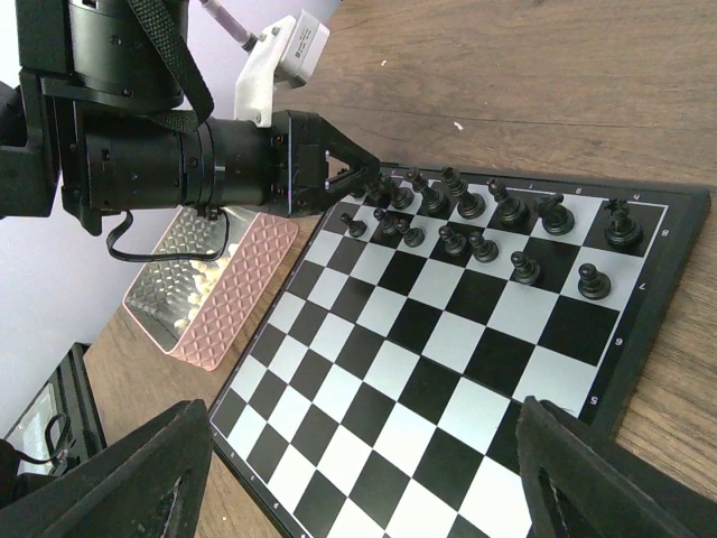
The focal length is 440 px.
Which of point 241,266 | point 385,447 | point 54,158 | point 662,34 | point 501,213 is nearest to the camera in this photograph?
point 54,158

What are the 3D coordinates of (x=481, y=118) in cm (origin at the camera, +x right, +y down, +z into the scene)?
(10.6, -12.8, 37.0)

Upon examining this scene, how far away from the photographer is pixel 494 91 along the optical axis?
377 mm

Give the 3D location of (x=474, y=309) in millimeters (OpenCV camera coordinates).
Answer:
(73, 25, 269)

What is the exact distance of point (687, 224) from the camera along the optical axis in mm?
221

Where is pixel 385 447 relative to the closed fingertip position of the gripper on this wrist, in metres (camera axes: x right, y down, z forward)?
(0.016, 0.073, 0.166)

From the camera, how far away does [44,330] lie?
646 millimetres

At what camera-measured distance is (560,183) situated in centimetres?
27.5

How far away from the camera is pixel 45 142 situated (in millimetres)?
208

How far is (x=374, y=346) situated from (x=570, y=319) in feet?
0.413

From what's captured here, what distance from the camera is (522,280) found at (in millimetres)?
255

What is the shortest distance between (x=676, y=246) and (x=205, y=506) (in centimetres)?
37.1

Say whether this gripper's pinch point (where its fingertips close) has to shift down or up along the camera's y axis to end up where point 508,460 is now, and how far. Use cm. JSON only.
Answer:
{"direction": "down", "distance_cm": 6.2}

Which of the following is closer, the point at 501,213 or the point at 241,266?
the point at 501,213

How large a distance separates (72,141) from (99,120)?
1.9 cm

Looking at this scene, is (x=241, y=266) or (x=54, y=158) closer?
(x=54, y=158)

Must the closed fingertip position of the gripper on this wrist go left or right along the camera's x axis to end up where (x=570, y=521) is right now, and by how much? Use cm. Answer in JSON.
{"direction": "right", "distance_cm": 3.7}

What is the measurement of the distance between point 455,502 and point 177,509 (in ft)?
0.597

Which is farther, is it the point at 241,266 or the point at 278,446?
the point at 241,266

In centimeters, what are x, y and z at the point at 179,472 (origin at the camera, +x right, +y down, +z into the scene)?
(-3.3, 3.8, 8.1)

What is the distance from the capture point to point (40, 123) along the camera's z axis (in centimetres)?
20.4

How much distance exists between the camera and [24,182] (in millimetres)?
206

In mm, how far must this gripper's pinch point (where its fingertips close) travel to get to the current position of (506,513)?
157

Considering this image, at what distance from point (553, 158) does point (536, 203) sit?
0.269 feet

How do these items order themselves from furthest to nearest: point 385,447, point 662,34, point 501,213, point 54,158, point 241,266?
point 241,266 → point 662,34 → point 501,213 → point 385,447 → point 54,158

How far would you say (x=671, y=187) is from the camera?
234 mm

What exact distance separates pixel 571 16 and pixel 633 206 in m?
0.218
